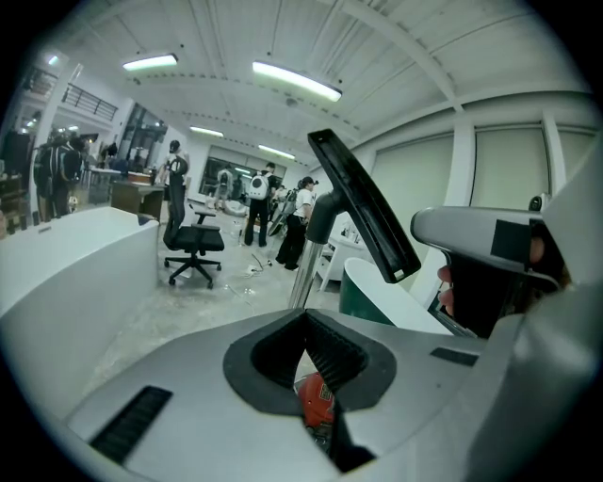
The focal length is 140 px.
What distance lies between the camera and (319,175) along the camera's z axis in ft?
14.936

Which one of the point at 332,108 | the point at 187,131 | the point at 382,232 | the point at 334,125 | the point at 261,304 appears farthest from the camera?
the point at 187,131

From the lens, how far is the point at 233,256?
202.0 cm

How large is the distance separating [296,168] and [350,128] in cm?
275.7

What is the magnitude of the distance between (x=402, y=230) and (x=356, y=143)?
11.031ft

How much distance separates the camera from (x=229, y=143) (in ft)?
13.350

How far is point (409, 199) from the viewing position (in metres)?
1.634

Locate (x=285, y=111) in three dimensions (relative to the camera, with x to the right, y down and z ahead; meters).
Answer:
(-0.393, -2.718, 2.434)

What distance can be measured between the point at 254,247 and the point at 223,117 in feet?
12.352

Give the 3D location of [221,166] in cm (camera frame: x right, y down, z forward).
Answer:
(-286.4, -254.4, 429.4)

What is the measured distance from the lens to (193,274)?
129.6 cm

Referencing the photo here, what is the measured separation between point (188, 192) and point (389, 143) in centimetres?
614.0

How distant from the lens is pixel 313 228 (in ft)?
0.684

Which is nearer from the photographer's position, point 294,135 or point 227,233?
point 227,233

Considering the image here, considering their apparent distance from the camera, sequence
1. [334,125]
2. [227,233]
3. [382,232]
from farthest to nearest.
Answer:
[227,233], [334,125], [382,232]

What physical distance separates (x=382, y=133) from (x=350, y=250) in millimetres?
2335

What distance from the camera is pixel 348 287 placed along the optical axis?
1063mm

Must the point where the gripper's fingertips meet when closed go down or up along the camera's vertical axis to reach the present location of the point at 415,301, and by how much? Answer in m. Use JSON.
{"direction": "down", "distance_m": 0.532}

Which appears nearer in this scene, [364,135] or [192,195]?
[364,135]

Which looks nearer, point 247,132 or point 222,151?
point 247,132

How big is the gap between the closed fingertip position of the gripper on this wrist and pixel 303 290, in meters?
0.135

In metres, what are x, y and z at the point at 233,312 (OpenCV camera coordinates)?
(-0.607, 0.640, 1.077)

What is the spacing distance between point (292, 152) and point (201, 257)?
419.9 centimetres

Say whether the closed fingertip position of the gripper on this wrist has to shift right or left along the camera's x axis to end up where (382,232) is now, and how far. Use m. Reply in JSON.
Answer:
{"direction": "right", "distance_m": 0.091}

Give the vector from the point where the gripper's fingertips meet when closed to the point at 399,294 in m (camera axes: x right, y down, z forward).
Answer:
(0.916, 0.489, 1.064)

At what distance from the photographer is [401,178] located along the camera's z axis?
1.795m

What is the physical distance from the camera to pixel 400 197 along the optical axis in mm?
1772
